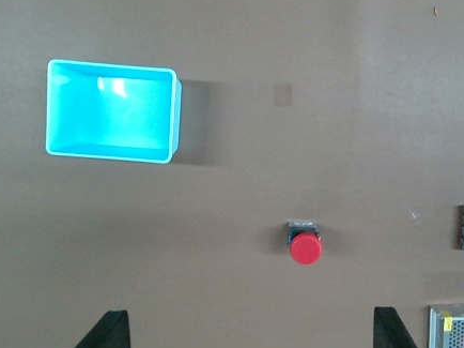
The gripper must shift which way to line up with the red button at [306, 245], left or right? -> Right.
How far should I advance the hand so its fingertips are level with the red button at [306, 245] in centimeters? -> 33.3 cm.
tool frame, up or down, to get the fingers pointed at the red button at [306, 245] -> Down.
